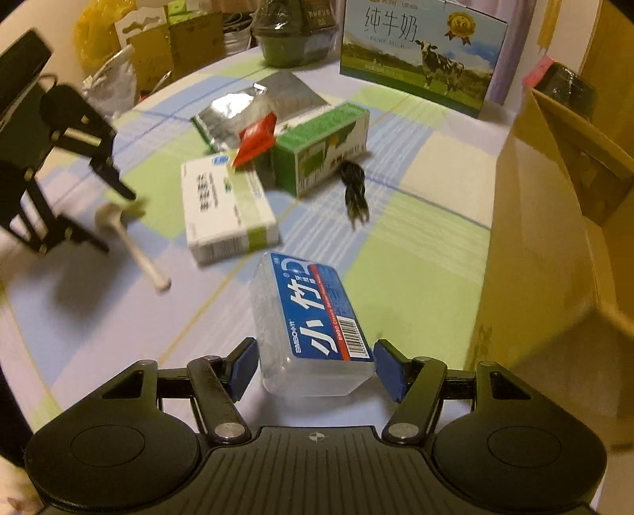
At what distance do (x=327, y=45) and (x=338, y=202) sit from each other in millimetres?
476

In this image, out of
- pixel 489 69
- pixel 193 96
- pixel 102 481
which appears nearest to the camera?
pixel 102 481

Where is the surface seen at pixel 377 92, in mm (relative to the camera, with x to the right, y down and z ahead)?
(105, -310, 431)

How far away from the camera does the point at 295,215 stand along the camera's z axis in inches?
10.30

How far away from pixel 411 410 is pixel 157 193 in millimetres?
306

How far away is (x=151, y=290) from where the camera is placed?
210 mm

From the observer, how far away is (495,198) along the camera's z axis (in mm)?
285

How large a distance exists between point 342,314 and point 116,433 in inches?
4.36

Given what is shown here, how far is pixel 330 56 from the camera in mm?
548

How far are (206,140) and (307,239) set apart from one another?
0.555ft

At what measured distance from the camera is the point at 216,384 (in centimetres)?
7.7

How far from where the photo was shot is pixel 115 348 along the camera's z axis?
0.179m

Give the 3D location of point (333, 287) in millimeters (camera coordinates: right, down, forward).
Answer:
(9, 6, 153)

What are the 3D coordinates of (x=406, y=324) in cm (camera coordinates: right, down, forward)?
(6.6, 3.6, 20.6)

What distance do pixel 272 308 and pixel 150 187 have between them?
242 mm

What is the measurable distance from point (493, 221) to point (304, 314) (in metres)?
0.239

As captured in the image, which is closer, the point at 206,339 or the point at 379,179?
the point at 206,339

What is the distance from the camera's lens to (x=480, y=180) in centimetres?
31.1

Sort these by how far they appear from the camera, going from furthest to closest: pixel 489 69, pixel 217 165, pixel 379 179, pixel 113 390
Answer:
pixel 489 69
pixel 379 179
pixel 217 165
pixel 113 390

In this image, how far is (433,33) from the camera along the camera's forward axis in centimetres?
33.0

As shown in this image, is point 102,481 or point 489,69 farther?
point 489,69

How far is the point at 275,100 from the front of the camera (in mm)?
304

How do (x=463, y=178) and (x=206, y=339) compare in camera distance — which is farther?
(x=463, y=178)
